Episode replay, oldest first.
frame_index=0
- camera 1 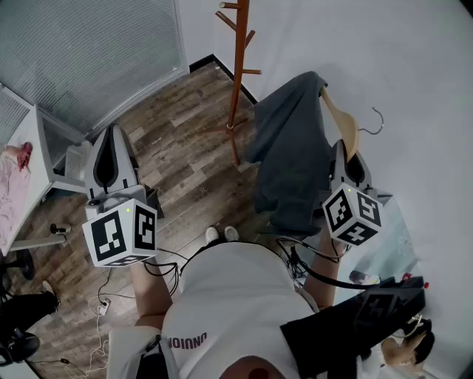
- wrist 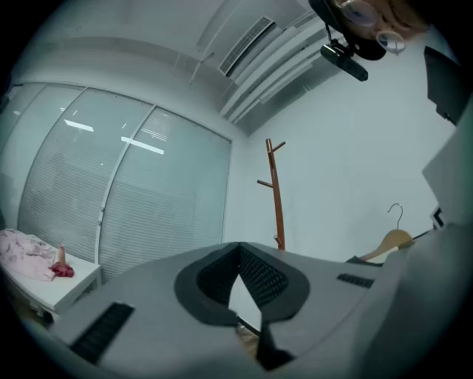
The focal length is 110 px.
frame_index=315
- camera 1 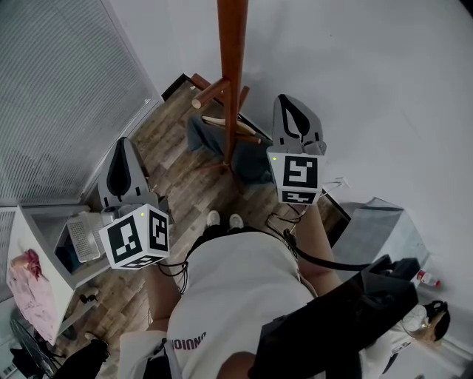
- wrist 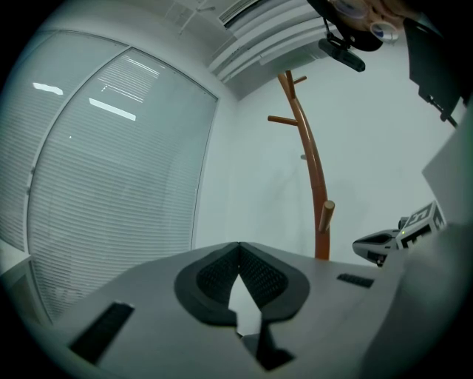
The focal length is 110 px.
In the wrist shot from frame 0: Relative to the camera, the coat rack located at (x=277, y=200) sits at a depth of 39 centimetres.
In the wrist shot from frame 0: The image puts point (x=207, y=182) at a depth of 91 centimetres.
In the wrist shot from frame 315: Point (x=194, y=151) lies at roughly 65 centimetres from the camera.
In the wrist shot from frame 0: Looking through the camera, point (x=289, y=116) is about 96 centimetres away.
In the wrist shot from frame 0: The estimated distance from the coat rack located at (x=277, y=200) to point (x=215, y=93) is 158 centimetres.
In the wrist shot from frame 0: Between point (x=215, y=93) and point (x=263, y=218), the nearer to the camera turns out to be point (x=263, y=218).
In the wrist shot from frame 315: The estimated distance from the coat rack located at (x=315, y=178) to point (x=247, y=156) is 65 centimetres.
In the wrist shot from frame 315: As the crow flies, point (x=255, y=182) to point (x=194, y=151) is 44 centimetres.
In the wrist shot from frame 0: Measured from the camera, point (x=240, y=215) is 105 centimetres away.
